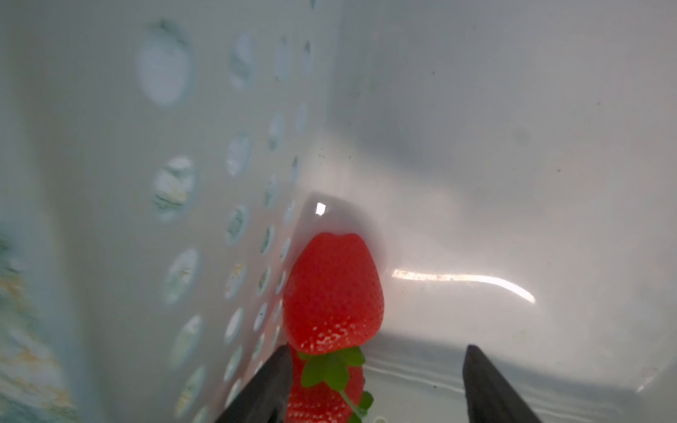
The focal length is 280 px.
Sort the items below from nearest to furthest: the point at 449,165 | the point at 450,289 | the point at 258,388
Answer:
the point at 258,388 → the point at 449,165 → the point at 450,289

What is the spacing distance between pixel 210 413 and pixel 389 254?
8.1 cm

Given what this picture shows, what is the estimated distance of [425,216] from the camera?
0.373 ft

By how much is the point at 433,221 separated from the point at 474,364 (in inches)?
2.02

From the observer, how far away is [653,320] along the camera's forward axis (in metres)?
0.117

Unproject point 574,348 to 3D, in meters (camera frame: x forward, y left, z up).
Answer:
(0.131, -0.121, -0.066)

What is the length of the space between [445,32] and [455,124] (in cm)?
2.8

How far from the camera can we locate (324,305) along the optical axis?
11.0 centimetres

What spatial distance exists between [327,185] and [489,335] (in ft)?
0.358

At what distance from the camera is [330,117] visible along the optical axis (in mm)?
103

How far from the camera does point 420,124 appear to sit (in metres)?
0.099

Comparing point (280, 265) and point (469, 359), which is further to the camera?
point (280, 265)

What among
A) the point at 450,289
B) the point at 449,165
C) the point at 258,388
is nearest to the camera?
the point at 258,388

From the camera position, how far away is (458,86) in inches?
3.60

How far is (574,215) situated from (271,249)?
0.118 meters

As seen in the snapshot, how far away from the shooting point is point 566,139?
9.2 centimetres

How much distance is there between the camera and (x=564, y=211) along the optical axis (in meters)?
0.103

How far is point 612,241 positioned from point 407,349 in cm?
10.6

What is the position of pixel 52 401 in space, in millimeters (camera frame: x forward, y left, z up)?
(240, 210, -132)

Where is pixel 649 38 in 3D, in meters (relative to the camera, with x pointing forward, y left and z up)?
(0.077, -0.100, 0.052)

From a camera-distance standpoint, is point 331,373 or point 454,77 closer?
point 454,77

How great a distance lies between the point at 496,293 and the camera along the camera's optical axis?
0.409 feet
